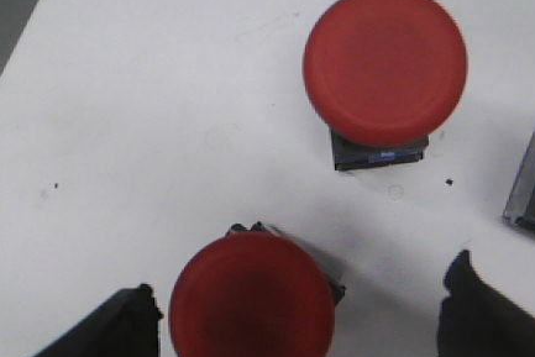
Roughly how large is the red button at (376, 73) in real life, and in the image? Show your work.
True span ≈ 3.8 cm
Edge pixels: (327, 123), (442, 9)
Apparent span = √((442 - 327)² + (123 - 9)²) = 162 px
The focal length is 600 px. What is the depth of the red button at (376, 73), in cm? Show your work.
Distance from the camera = focal length × true span / apparent span = 600 × 3.8 / 162 = 14.1 cm
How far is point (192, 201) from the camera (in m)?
0.216
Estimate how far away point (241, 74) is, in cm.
21.9
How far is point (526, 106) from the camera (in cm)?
21.1
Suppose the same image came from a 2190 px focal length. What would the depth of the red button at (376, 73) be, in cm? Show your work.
Distance from the camera = focal length × true span / apparent span = 2190 × 3.8 / 162 = 51.4 cm
